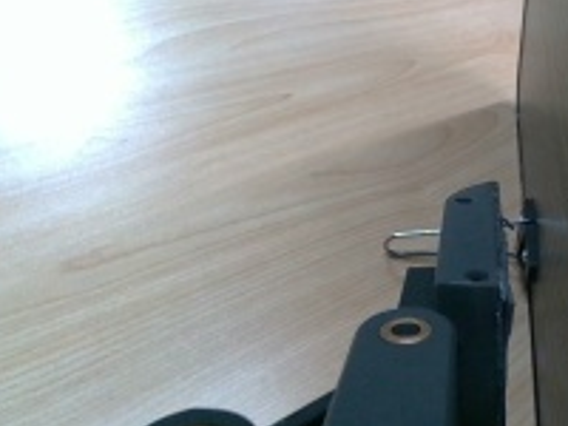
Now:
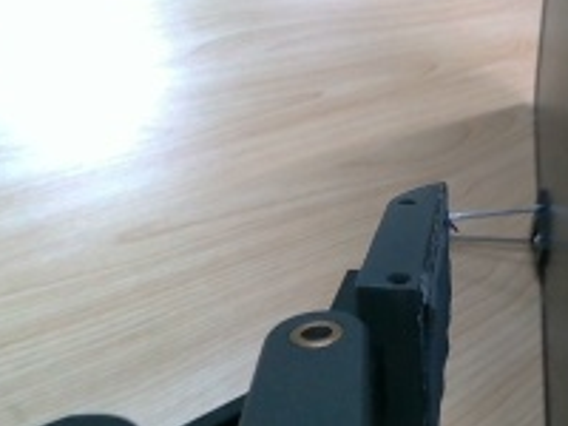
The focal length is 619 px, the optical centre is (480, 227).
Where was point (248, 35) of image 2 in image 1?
[211, 32]
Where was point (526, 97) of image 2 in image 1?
[508, 95]
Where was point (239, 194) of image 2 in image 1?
[201, 211]
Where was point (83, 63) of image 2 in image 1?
[26, 67]
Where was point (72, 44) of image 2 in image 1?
[13, 44]
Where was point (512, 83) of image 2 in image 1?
[494, 80]
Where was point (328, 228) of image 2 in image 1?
[299, 247]
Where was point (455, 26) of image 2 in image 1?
[435, 19]
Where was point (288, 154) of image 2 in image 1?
[255, 165]
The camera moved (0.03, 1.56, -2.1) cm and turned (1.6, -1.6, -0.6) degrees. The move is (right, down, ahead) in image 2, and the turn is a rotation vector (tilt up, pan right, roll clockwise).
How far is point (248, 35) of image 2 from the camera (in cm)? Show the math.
In image 1: (211, 32)
Lens distortion: small
With the camera's turn undone = (211, 32) rotated by (-1.6, 1.6, 0.6) degrees = (235, 50)
Parallax in y = 50 − 35 = 15 px
Pixels from centre = 50 − 227 = -177 px
Depth = (focal length × move down − pixels from centre × move ahead) / parallax = (619 × 1.56 − (-177) × (-2.1)) / 15 = (965.64 − 371.7) / 15 = 593.94 / 15 = 39.6 cm
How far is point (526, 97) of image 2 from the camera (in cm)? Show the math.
In image 1: (508, 95)
Lens distortion: small
With the camera's turn undone = (508, 95) rotated by (-1.6, 1.6, 0.6) degrees = (526, 113)
Parallax in y = 113 − 97 = 16 px
Pixels from centre = 113 − 227 = -114 px
Depth = (focal length × move down − pixels from centre × move ahead) / parallax = (619 × 1.56 − (-114) × (-2.1)) / 16 = (965.64 − 239.4) / 16 = 726.24 / 16 = 45.4 cm
